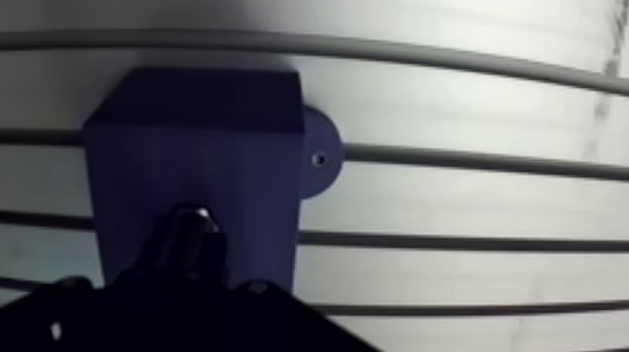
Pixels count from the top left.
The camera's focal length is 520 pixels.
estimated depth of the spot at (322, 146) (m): 0.234
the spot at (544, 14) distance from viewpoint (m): 0.217
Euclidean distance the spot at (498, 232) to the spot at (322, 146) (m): 0.114
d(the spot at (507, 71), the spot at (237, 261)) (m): 0.155
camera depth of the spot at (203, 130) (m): 0.163
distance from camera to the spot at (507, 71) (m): 0.235
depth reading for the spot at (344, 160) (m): 0.249
